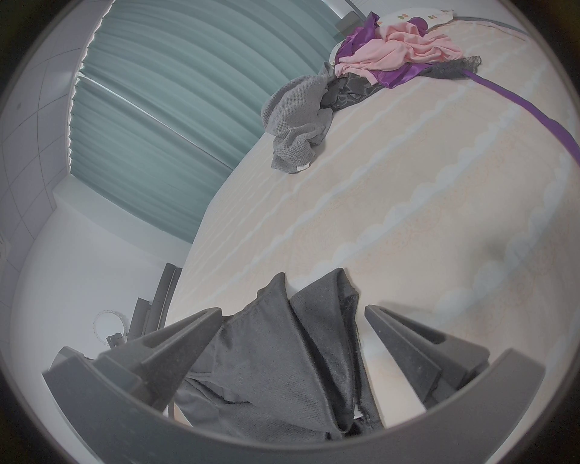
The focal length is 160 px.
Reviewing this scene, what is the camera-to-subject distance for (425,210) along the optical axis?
96mm

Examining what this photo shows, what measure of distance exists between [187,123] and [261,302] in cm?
169.0

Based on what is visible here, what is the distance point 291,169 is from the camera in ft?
0.919

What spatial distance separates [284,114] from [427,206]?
27.1 centimetres

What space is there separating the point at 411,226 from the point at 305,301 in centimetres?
10.8

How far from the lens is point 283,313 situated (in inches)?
5.69

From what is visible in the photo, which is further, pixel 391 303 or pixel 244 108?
pixel 244 108

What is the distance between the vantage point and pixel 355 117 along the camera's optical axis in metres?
0.224

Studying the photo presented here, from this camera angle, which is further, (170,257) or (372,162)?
(170,257)

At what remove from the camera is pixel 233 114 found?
109.1 centimetres

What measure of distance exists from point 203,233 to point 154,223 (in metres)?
2.070

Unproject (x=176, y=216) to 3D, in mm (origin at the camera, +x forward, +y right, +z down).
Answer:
(1928, -1618, -223)

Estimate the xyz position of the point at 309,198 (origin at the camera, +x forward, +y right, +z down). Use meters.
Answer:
(0.216, 0.027, -0.046)

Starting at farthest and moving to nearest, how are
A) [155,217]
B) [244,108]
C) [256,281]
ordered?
[155,217] > [244,108] > [256,281]

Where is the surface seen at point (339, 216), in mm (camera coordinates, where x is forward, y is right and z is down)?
(161, 53, -17)

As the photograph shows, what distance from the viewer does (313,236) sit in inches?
6.95

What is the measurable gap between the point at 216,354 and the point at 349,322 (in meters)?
0.228

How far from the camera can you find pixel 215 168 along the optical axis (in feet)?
4.935

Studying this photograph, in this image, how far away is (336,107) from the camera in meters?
0.284

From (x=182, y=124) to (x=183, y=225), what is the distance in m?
1.459

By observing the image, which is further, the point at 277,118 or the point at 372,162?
the point at 277,118

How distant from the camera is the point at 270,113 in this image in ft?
0.963

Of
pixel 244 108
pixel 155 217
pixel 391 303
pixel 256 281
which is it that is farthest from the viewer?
pixel 155 217
